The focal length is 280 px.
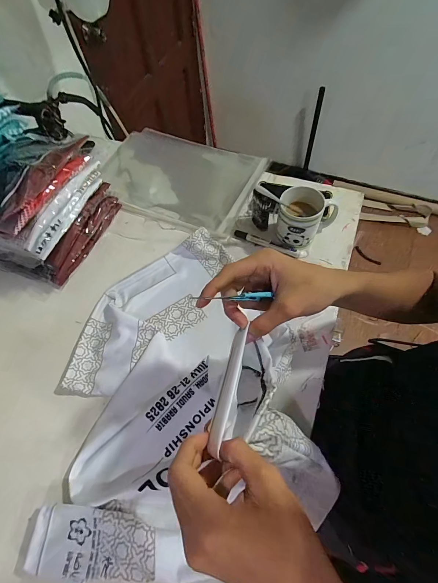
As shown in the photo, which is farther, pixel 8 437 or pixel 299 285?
pixel 8 437

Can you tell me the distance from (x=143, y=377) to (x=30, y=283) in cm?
32.2

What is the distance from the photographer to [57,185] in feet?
1.645

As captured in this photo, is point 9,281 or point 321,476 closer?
point 321,476

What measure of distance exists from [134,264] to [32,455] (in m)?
0.366

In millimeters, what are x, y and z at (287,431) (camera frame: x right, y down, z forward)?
(75, 154, 312)

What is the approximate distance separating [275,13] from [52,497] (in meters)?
1.298

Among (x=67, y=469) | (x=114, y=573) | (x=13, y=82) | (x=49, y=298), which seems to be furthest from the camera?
(x=13, y=82)

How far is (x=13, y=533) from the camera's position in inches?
15.71

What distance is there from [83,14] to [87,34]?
0.378 meters

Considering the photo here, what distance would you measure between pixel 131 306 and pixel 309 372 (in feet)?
1.108

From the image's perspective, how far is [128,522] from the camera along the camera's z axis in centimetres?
36.5

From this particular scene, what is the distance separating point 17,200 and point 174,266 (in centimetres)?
28.0

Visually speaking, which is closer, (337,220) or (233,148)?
(337,220)

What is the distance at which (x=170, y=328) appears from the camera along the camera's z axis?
0.520 meters

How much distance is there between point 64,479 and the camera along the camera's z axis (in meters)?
0.423

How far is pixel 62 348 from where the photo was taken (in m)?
0.525

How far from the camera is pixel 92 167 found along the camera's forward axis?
22.06 inches

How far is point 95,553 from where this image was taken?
0.363 m

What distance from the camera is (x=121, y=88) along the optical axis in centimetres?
162.4

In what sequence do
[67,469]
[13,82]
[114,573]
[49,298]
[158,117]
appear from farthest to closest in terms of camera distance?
[158,117] → [13,82] → [49,298] → [67,469] → [114,573]

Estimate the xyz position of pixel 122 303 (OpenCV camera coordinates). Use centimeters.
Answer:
(-18.6, 2.4, 54.8)

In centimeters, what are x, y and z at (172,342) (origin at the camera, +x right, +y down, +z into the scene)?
(-8.2, 9.1, 50.4)
